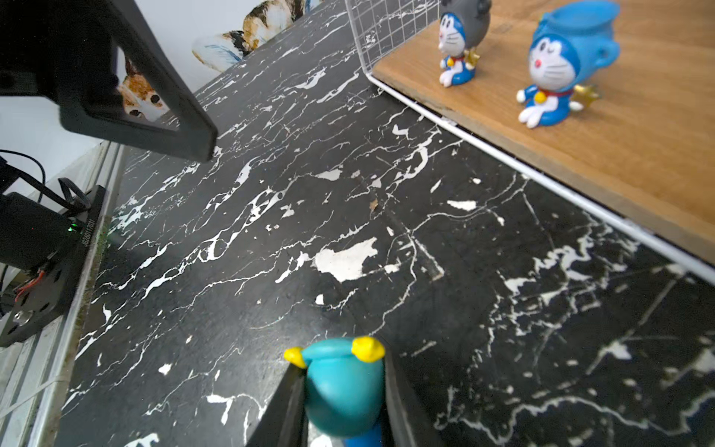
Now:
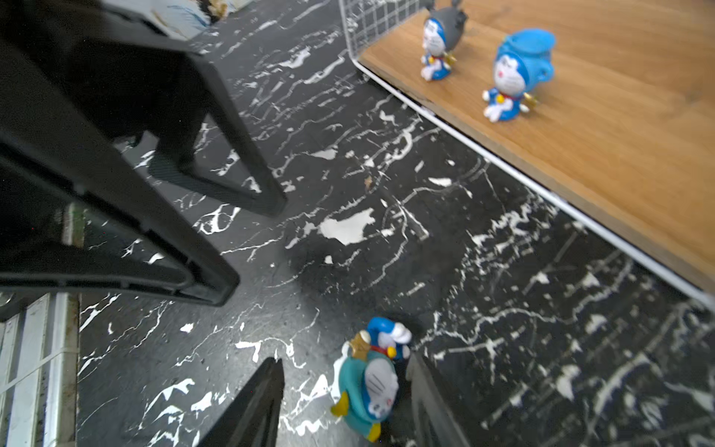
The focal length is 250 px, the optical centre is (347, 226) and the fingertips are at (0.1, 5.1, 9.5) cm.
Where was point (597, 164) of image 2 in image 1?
[704, 177]
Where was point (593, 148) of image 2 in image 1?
[694, 154]
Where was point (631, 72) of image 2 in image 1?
out of view
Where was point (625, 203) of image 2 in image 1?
out of view
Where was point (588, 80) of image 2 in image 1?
[674, 63]
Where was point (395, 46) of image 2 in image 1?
[412, 54]
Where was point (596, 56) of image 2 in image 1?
[680, 33]
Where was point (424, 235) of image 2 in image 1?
[438, 274]
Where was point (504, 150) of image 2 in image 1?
[549, 163]
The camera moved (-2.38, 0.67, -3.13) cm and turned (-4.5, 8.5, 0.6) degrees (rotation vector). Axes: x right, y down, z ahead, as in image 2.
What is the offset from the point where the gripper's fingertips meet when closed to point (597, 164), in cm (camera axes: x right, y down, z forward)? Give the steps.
Same point in image 1: (704, 177)
Lens distortion: small
With the camera's turn undone = (704, 177) rotated by (4.5, -8.5, -0.6) degrees = (614, 163)
Parallax in x = 614 - 597 = 17 px
Pixels from centre = 614 - 347 = 267 px
Depth = (focal length * move right - pixels from centre * move ahead) / parallax = (250 * (-2.38) - 267 * (-3.13)) / 17 = (-595 - (-835.71)) / 17 = 240.71 / 17 = 14.2 cm
Right of the camera ~ 14.3 cm
Down from the camera ~ -3.3 cm
Offset = (right, down, depth) - fingertips = (14.3, -3.3, 14.2) - (0.1, 5.1, 9.5) = (14.2, -8.4, 4.7) cm
Would closing now pinch that exact spot? no
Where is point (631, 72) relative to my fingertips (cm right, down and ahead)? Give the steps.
Same point in image 1: out of view, so can't triangulate
Depth by eye ~ 17.1 cm
Right of the camera ~ 19.5 cm
Down from the camera ~ -9.8 cm
Offset = (right, down, depth) - fingertips = (19.5, -9.8, 17.1) - (0.1, 5.1, 9.5) = (19.4, -14.9, 7.6) cm
Would closing now pinch that exact spot? no
